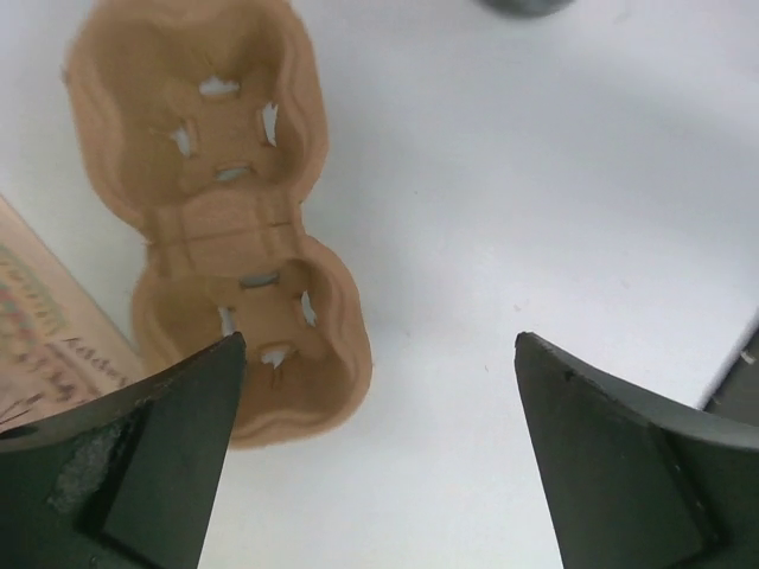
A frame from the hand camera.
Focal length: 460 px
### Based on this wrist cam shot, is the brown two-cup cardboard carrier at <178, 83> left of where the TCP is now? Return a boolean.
True

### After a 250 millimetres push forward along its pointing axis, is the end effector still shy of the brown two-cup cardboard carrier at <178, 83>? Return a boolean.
False

